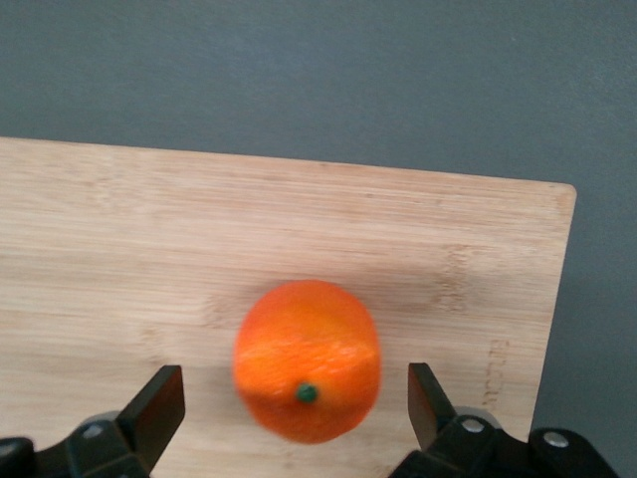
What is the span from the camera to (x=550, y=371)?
0.726ft

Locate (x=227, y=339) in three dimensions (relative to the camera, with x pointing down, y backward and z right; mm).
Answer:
(52, -209, -51)

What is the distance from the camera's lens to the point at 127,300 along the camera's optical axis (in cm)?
20.6

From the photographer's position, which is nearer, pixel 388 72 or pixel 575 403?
pixel 388 72

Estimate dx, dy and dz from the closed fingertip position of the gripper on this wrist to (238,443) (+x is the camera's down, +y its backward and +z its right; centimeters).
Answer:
(5.3, -5.5, -3.7)

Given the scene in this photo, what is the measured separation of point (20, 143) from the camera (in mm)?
192

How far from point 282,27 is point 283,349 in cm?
15.6

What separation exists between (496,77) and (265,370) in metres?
0.181

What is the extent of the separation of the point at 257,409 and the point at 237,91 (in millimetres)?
153

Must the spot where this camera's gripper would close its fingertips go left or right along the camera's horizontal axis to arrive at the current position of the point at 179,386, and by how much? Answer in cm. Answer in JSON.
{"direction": "left", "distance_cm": 4.5}

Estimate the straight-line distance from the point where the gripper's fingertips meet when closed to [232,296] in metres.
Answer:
0.065

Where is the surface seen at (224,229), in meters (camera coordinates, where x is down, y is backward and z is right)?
(-0.007, -0.199, -0.050)

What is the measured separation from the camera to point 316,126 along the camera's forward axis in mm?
201

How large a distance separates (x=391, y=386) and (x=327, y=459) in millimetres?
58

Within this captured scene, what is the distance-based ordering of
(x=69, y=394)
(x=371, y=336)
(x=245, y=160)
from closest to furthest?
1. (x=371, y=336)
2. (x=245, y=160)
3. (x=69, y=394)

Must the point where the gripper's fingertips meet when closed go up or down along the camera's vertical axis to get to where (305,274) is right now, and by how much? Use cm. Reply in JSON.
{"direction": "up", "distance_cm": 4.6}

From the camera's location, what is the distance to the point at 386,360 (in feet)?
0.686

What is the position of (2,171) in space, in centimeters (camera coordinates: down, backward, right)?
(-3.6, -19.4, -16.2)

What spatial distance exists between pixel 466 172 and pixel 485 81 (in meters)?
0.047

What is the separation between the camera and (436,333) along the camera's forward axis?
206 millimetres

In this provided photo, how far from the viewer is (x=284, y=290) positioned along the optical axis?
0.591ft

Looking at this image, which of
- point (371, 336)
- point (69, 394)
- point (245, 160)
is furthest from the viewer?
point (69, 394)

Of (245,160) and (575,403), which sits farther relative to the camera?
(575,403)

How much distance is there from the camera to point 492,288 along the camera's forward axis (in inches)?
7.93

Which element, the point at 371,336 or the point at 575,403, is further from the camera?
the point at 575,403

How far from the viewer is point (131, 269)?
7.99 inches

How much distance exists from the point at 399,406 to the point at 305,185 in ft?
0.433
